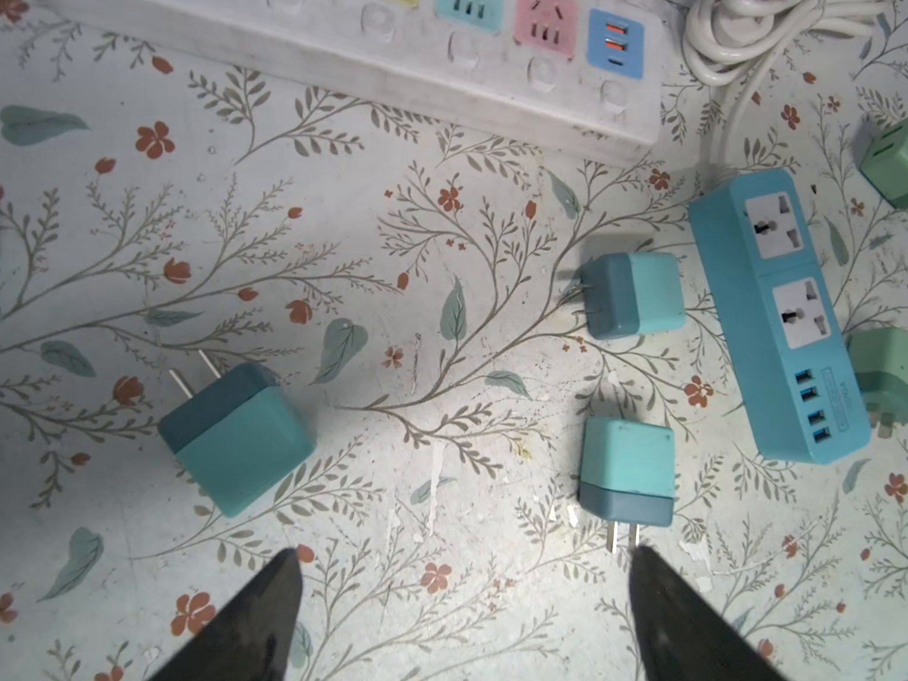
Should the camera pan right to bring the blue power strip located at (779, 333) to the centre of the shot? Format: JSON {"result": "yes"}
To slide the blue power strip located at (779, 333) away from the white power strip located at (388, 52), which way do I push it, left or right, from the camera's view? Format: JSON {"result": "right"}
If this photo were turned upside down, which would then appear higher in it: the blue power strip located at (779, 333) or the white power strip located at (388, 52)? Format: JSON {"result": "the blue power strip"}
